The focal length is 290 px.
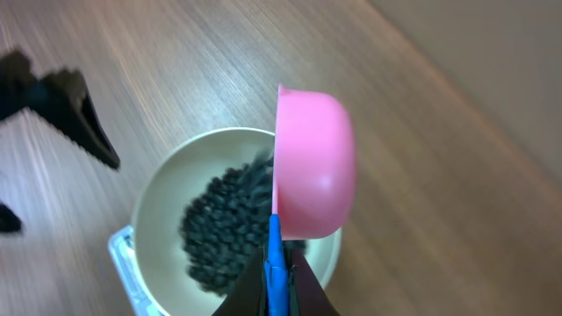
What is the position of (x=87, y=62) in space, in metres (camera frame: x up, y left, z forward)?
(0.139, 0.279, 0.412)

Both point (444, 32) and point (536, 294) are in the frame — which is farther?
point (444, 32)

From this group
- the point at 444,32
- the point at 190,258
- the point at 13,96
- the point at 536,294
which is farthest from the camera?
the point at 444,32

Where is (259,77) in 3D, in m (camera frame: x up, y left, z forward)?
(0.111, 0.026, 0.396)

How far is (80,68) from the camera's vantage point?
409mm

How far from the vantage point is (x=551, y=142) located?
1.058 feet

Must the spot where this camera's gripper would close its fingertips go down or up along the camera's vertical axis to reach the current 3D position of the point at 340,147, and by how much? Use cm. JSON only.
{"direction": "up", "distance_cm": 3.9}

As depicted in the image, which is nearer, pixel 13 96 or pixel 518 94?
pixel 13 96

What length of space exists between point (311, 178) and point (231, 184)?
0.181 metres

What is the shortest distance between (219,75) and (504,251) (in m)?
0.408

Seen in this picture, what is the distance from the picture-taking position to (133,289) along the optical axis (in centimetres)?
29.2

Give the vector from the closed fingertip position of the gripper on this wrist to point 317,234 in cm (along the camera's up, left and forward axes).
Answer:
(-0.1, -1.8, 3.7)

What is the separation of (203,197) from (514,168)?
36.8cm

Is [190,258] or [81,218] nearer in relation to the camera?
[190,258]

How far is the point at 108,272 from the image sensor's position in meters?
0.314

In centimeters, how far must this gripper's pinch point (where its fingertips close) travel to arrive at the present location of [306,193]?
3.6

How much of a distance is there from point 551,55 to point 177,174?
386 millimetres

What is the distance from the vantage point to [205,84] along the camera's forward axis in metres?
0.394

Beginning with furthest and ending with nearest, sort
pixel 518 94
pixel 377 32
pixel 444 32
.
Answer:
pixel 377 32 > pixel 444 32 > pixel 518 94

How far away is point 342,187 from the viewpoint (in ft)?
0.407

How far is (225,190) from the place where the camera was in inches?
11.32

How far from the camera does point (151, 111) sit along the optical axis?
38.1cm

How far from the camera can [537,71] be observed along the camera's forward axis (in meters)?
0.298

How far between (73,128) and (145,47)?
27.6 cm

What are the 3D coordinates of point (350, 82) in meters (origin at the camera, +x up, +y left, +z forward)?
(0.102, -0.100, 0.390)

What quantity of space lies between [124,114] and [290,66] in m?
0.236

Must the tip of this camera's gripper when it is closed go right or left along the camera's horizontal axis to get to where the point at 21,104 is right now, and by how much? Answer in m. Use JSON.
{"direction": "left", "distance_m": 0.149}
